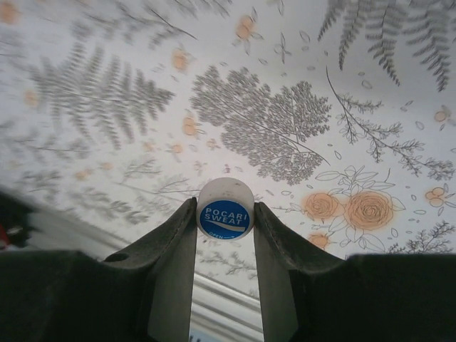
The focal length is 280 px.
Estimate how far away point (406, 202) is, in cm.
23.8
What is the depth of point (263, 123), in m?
0.245
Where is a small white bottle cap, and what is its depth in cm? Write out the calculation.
Location: (225, 199)
Opposite edges: (225, 177), (225, 239)
Apparent size = 239 - 177 = 62 px
True size ≈ 3.0 cm
Distance from the camera = focal length * true size / apparent size = 280 * 3.0 / 62 = 13.5 cm
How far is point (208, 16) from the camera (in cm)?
22.4
